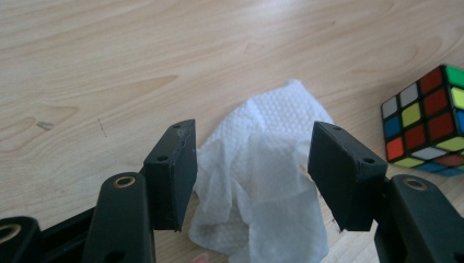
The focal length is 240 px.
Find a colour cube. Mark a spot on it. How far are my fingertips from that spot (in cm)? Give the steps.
Where the fingertips would meet: at (252, 147), depth ≈ 11.4 cm
Colour cube: at (422, 113), depth ≈ 16.6 cm
Ahead = object depth − fingertip depth = 16.6 − 11.4 = 5.2 cm
Right of the fingertips ≈ 12.5 cm
Down from the fingertips ≈ -2.0 cm
Total distance = √(ahead² + right² + down²) = √(5.2² + 12.5² + (-2.0)²) = 13.7 cm
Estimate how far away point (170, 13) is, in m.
0.209
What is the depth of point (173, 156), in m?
0.076
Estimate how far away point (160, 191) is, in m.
0.074
